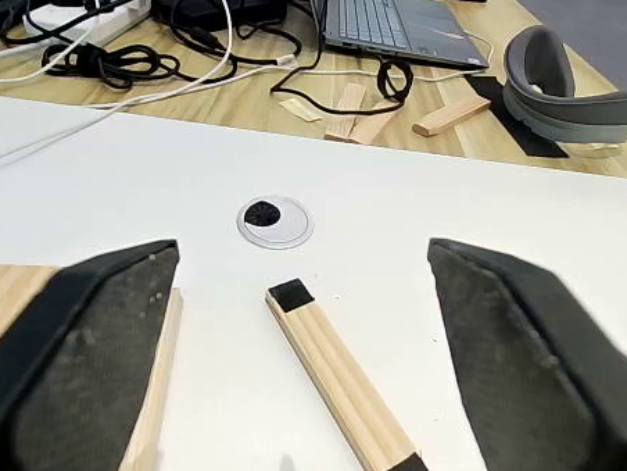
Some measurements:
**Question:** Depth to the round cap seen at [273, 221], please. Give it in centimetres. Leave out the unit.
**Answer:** 30.7

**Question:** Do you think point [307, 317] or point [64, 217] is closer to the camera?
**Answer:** point [307, 317]

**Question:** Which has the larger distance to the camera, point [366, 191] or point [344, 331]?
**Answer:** point [366, 191]

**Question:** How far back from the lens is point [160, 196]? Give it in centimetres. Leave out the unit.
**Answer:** 31.2

